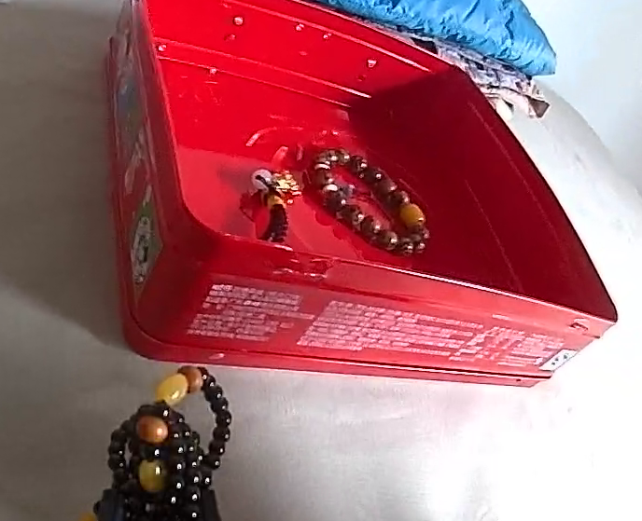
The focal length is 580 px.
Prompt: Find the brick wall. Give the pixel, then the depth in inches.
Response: The camera can't see the brick wall from here.

Prompt: distance camera the spot at pixel [373, 143]
(Unit: inches)
Response: 16.0 inches

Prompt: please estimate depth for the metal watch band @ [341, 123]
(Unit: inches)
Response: I can't find the metal watch band in this picture.

Prompt: depth of the open red tin @ [342, 329]
(Unit: inches)
Response: 8.5 inches

